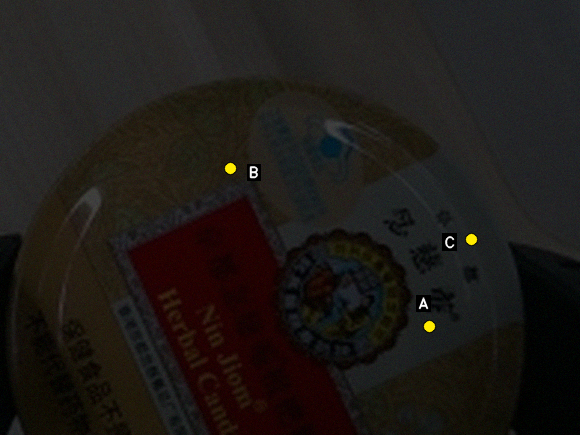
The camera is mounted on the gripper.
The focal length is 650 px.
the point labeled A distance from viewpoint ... 7.7cm
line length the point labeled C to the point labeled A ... 1.1cm
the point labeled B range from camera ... 7.5cm
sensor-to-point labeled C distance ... 7.8cm
